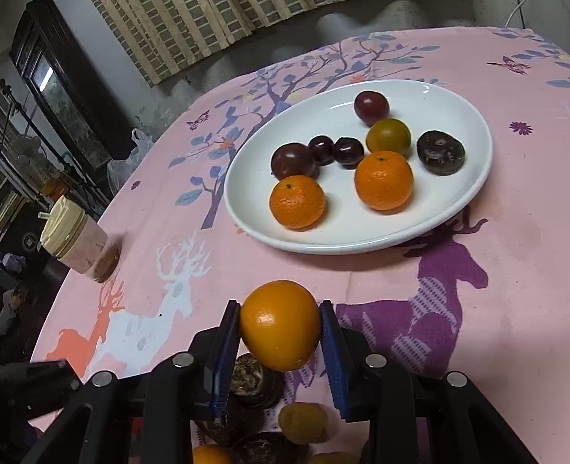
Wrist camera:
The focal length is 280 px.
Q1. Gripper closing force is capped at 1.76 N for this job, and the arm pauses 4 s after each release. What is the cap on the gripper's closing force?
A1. 1.76 N

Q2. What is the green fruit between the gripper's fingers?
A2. That fruit is orange, not green.

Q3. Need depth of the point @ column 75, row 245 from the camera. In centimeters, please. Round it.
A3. 29cm

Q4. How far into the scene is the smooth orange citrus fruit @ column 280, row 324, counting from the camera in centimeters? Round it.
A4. 10cm

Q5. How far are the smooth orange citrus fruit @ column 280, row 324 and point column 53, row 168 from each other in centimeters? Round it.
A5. 259cm

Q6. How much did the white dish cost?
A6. The photo can't tell me what the dish cost.

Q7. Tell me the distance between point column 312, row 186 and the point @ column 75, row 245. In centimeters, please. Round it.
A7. 31cm

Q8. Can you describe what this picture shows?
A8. A black gripper holds an orange fruit over a table with a patterned pink cloth, near a white dish holding several orange and dark round fruits.

